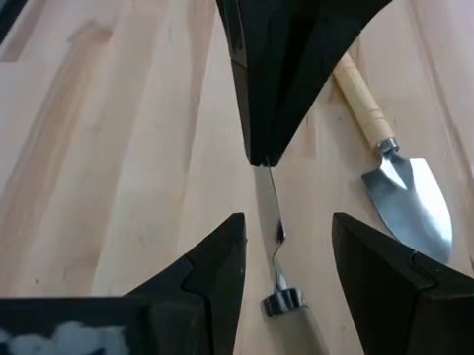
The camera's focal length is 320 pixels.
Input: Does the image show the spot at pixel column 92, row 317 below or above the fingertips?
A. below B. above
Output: A. below
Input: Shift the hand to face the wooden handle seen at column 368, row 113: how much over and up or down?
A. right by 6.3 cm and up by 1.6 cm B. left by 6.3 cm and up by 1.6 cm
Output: A. right by 6.3 cm and up by 1.6 cm
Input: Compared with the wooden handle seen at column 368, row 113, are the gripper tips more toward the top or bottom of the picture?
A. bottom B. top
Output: A. bottom
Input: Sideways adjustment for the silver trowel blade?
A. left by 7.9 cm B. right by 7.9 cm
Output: B. right by 7.9 cm
